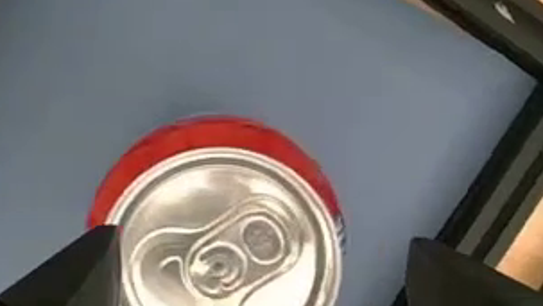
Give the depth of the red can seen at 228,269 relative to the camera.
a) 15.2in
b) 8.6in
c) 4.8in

c)

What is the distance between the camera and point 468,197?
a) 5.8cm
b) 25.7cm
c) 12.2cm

b)

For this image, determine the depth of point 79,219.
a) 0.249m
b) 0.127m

a)

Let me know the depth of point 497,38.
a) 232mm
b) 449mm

a)

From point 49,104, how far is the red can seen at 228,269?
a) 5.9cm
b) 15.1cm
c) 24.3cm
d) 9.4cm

b)

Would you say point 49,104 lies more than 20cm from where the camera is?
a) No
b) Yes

b)

